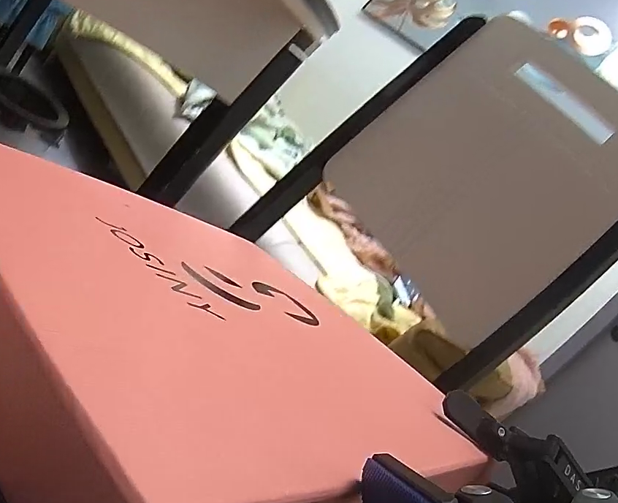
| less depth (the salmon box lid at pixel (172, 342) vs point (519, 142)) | salmon box lid at pixel (172, 342) |
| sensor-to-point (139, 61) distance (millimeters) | 1589 |
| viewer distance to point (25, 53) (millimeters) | 1701 |
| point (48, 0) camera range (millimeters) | 1365 |
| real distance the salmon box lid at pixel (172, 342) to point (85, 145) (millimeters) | 1693 |
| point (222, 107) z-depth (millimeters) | 745 |
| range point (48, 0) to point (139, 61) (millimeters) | 349 |
